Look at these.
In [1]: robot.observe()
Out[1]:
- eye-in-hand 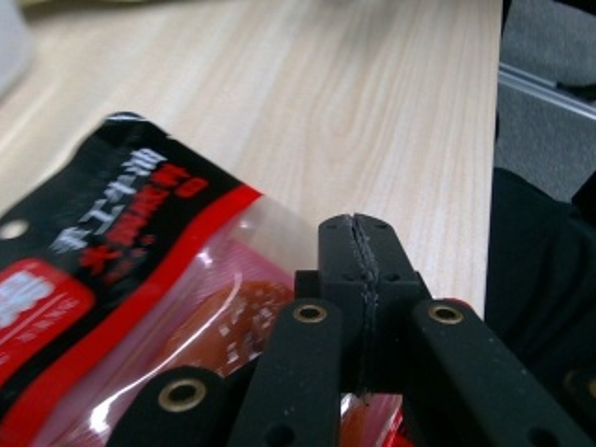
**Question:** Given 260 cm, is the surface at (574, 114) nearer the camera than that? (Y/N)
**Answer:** Y

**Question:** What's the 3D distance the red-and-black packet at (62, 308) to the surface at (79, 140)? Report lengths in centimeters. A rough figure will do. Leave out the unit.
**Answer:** 7

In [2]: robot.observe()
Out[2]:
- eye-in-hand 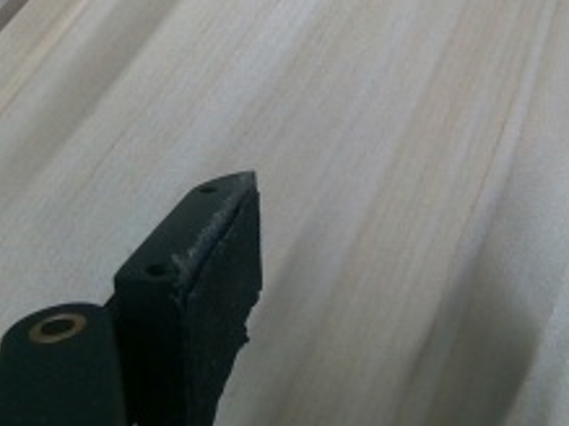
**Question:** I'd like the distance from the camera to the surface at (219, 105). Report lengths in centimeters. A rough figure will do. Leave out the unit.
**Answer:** 14

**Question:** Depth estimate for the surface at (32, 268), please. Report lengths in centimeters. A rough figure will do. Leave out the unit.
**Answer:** 13

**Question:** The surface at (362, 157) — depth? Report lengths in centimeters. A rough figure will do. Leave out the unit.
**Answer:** 13

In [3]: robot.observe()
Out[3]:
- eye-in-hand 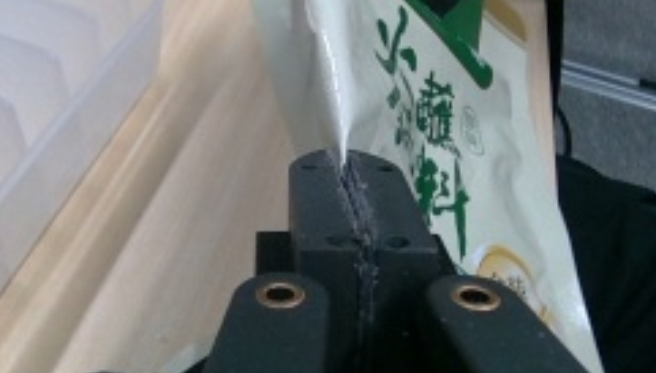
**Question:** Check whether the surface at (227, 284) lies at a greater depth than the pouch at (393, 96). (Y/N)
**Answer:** Y

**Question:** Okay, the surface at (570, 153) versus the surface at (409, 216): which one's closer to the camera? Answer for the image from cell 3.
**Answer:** surface at (409, 216)

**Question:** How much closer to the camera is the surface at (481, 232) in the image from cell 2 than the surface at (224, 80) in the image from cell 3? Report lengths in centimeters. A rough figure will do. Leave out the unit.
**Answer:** 16

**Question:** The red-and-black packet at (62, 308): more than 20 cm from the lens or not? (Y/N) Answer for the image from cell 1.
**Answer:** N

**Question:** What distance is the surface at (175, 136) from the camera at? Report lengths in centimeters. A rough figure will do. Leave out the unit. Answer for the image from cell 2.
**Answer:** 13

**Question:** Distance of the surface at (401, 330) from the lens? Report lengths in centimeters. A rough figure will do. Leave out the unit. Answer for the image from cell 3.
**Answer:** 8

